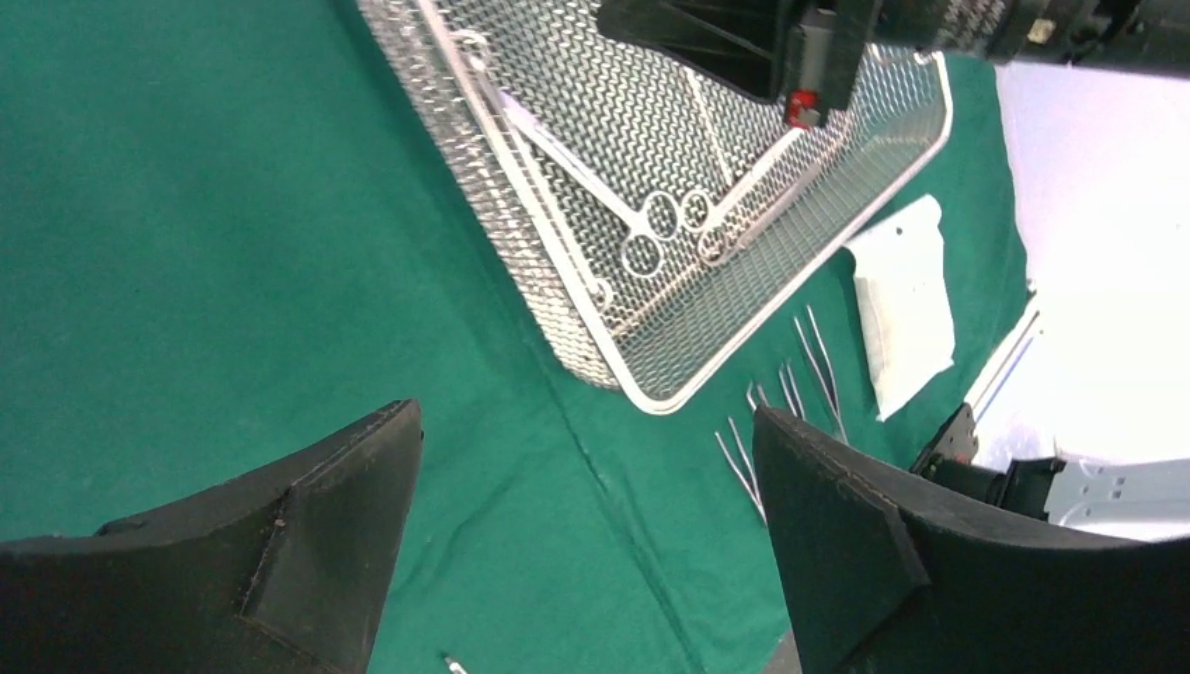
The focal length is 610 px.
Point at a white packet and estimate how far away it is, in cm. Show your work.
Location: (907, 319)
Edge pixels: (860, 316), (947, 300)
Apparent size = √((947 - 860)² + (316 - 300)²) = 88 px
Physical size ≈ 7.5 cm
Depth = focal length · physical size / apparent size = 610 · 7.5 / 88 = 52.0 cm
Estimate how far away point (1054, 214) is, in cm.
67.1
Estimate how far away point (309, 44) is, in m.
0.25
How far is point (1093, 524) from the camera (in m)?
0.45
